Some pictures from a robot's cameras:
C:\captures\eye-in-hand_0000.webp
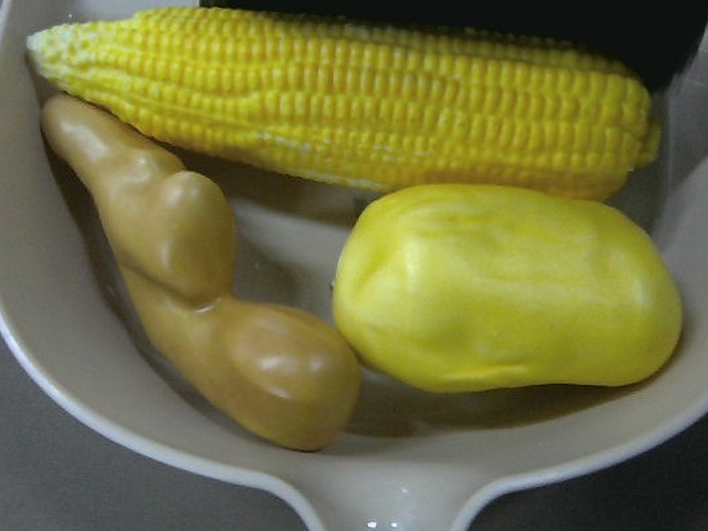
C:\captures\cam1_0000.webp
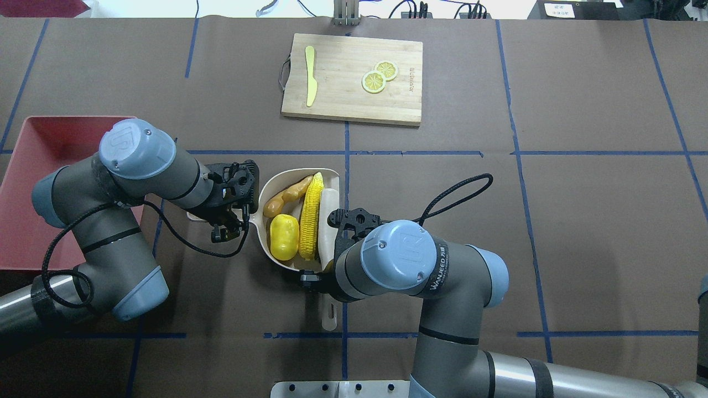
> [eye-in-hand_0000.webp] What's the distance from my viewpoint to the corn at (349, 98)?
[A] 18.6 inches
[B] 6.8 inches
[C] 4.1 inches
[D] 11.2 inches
B
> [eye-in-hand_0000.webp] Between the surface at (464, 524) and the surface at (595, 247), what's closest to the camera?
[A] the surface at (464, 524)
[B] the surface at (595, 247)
A
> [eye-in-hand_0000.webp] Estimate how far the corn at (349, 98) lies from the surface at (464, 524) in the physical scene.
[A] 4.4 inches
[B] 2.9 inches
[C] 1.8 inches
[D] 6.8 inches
A
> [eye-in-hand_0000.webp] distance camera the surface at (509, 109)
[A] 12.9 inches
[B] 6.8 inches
B
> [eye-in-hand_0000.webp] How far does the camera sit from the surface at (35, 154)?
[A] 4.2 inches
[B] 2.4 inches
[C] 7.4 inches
C
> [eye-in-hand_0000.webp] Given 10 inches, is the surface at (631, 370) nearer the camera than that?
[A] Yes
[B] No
A
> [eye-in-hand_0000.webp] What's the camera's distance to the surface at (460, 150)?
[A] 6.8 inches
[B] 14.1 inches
A
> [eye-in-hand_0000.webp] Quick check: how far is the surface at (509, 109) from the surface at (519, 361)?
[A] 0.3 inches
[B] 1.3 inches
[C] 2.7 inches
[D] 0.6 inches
C
